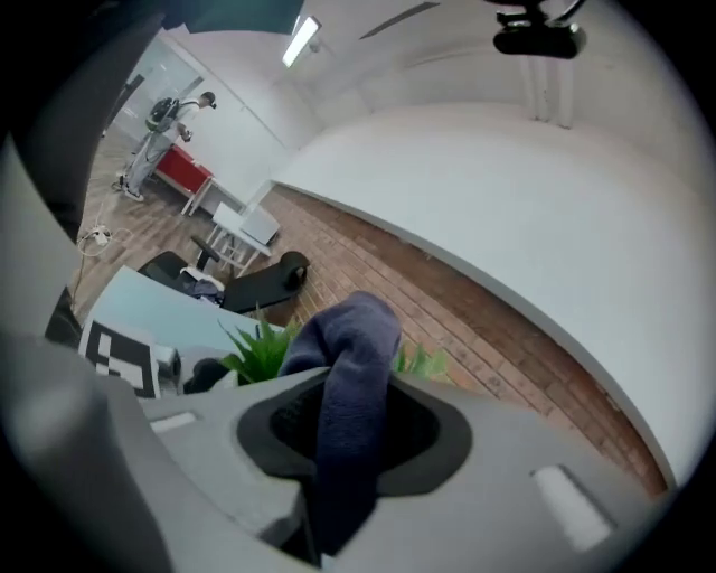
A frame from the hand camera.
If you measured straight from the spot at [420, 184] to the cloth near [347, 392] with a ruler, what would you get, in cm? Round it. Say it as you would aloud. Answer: eighty-nine centimetres
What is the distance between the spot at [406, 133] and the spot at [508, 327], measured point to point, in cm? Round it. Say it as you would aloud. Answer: one hundred forty-one centimetres
